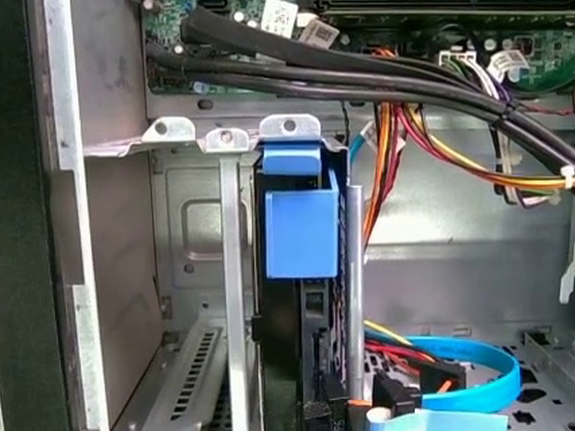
depth from camera for the spot at (59, 65)
Answer in mm. Reply in plain English.
=> Estimated at 139 millimetres.
Farther one, the disk at (299, 287) or the spot at (571, 116)? Reply in plain English.
=> Looks like the spot at (571, 116).
So is the spot at (486, 49) further from the camera than 190 millimetres, would you say? True or false?
=> True
Tell me which of the spot at (37, 310) and the spot at (167, 294) is more distant from the lens. Reply in plain English.
=> The farther one is the spot at (167, 294).
What depth would a depth sensor at the camera report for the spot at (397, 42)? Answer in mm. Reply in plain English.
=> 265 millimetres or so.
If I drew a straight line from the disk at (299, 287) to the spot at (486, 49), how long would it be? Answer in mm. Reply in plain English.
=> Best guess: 181 millimetres.
Compute the depth of the spot at (307, 270) in camera coordinates. Answer in mm. Reply in plain English.
=> 157 millimetres from the camera.
